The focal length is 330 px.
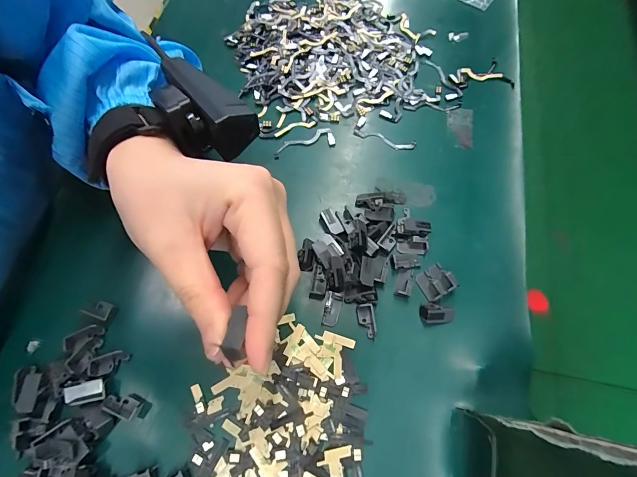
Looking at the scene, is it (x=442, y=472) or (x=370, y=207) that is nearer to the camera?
(x=442, y=472)

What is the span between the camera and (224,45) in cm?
32.3

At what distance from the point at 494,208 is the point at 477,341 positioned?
0.102 metres

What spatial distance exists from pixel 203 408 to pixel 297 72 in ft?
0.923

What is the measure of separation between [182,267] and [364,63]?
264 mm

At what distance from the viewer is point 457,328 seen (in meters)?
0.223

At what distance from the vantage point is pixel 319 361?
214 millimetres

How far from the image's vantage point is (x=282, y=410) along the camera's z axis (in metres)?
0.200

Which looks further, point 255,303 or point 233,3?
point 233,3

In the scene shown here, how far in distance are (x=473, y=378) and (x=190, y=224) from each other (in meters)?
0.193

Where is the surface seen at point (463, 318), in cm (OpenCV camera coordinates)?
(10.0, 5.5, 22.7)

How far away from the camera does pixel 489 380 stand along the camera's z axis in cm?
20.7

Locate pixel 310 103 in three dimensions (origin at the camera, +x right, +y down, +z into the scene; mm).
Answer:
(-7, -122, 295)

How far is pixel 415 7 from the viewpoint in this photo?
1.143 feet

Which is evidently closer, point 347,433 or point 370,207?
point 347,433

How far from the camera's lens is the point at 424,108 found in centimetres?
29.7

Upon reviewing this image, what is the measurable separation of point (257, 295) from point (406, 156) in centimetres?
19.6

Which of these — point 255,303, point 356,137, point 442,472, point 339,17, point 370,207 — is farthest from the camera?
point 339,17

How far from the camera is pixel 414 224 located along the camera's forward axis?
0.785ft

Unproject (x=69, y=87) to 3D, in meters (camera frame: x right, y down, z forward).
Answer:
(-0.146, -0.089, 0.193)

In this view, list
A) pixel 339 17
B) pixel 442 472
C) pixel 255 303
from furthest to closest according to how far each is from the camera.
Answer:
1. pixel 339 17
2. pixel 442 472
3. pixel 255 303

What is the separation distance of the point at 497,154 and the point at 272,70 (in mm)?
212

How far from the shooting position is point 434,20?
339 millimetres
